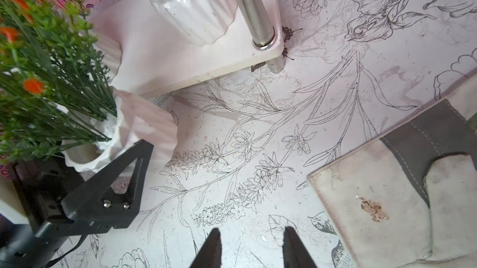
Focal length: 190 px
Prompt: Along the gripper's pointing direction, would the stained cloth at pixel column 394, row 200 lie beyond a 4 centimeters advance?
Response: Yes.

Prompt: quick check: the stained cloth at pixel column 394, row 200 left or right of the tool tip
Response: right

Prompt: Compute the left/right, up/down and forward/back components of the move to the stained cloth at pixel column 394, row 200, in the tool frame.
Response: Right 15.3 centimeters, down 6.3 centimeters, forward 8.8 centimeters.

